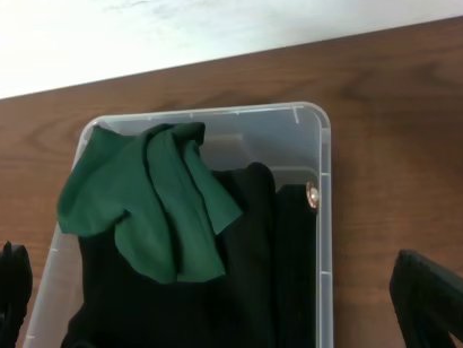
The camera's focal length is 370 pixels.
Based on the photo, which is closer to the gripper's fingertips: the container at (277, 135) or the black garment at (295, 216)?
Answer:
The black garment.
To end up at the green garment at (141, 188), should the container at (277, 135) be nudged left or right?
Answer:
Left.
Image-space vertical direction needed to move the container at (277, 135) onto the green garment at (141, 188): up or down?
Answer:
Down.
